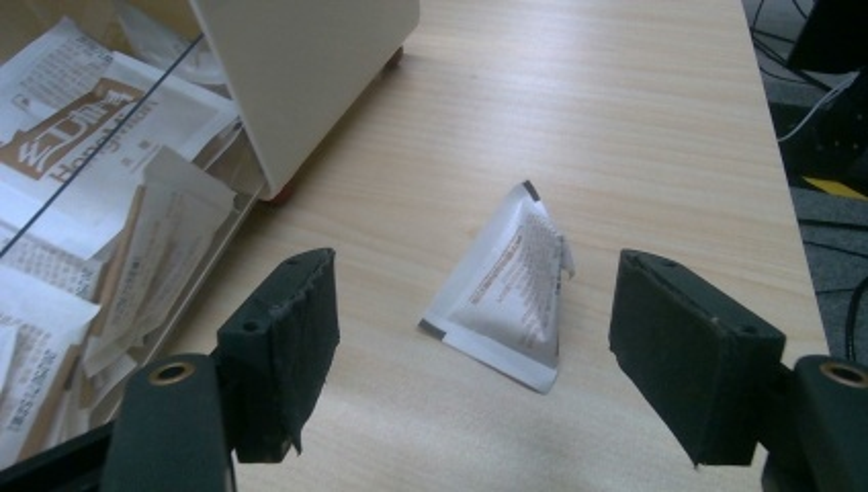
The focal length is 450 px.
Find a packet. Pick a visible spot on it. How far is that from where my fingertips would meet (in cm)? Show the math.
Where the fingertips would meet: at (468, 271), depth ≈ 11.2 cm
Packet: at (508, 292), depth ≈ 15.5 cm
Ahead = object depth - fingertip depth = 15.5 - 11.2 = 4.3 cm
Right of the fingertips ≈ 1.7 cm
Down from the fingertips ≈ 1.0 cm
Straight-line distance = √(ahead² + right² + down²) = √(4.3² + 1.7² + 1.0²) = 4.7 cm
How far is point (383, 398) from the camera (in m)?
0.143
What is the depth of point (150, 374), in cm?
6.3
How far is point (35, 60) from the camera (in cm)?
16.0
